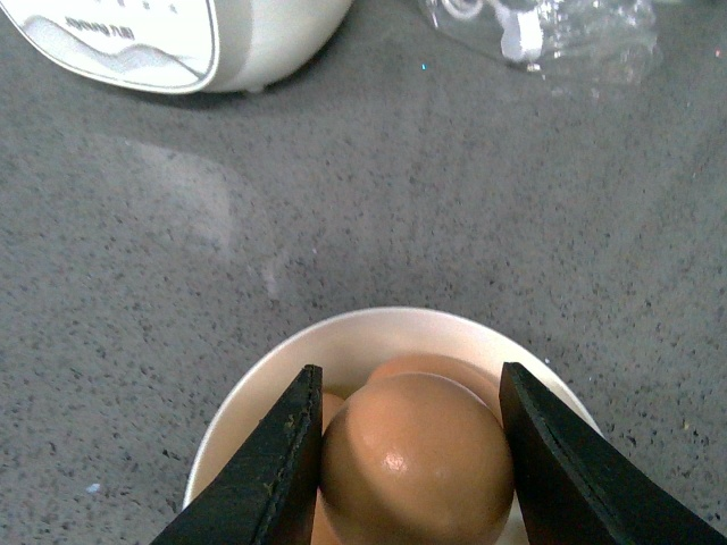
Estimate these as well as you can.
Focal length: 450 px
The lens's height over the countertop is 7.0 in.
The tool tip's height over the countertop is 3.3 in.
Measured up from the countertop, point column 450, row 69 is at 0.0 in.
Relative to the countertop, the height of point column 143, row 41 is 2.1 in.
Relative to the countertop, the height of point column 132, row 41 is 2.1 in.
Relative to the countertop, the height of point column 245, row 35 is 2.2 in.
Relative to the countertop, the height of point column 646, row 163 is 0.0 in.
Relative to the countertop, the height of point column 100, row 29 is 2.2 in.
